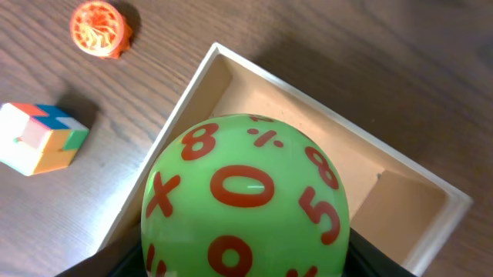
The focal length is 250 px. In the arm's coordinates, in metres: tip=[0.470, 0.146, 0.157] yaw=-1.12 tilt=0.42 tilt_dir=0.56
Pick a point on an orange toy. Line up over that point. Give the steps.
Orange toy: pixel (100, 29)
Going straight down, the gripper lands at: (252, 168)
Error right in the picture ≈ -0.149 m
Error up in the picture ≈ 0.138 m
Picture right, in the arm's axes = (cos(yaw), sin(yaw)) = (cos(-1.12), sin(-1.12)) = (0.436, -0.900)
Picture up, in the arm's axes = (-sin(yaw), cos(yaw)) = (0.900, 0.436)
Move = error right × picture right + error up × picture up = -0.149 × (0.436, -0.900) + 0.138 × (0.900, 0.436) = (0.059, 0.194) m
New position = tip + move = (0.470, 0.146) + (0.059, 0.194) = (0.529, 0.340) m
Length of the move = √(0.059² + 0.194²) = 0.203 m
Lined up already (within 0.02 m)? 0.203 ≥ 0.02, so no
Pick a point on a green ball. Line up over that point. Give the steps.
Green ball: pixel (245, 212)
Going straight down, the gripper lands at: (252, 168)
Error right in the picture ≈ 0.002 m
Error up in the picture ≈ 0.018 m, ignoring height (the point only appears below the landing spot because of the viewpoint)
Picture right, in the arm's axes = (cos(yaw), sin(yaw)) = (cos(-1.12), sin(-1.12)) = (0.436, -0.900)
Picture up, in the arm's axes = (-sin(yaw), cos(yaw)) = (0.900, 0.436)
Move = error right × picture right + error up × picture up = 0.002 × (0.436, -0.900) + 0.018 × (0.900, 0.436) = (0.017, 0.006) m
New position = tip + move = (0.470, 0.146) + (0.017, 0.006) = (0.487, 0.152) m
Length of the move = √(0.017² + 0.006²) = 0.018 m
Lined up already (within 0.02 m)? 0.018 < 0.02, so yes
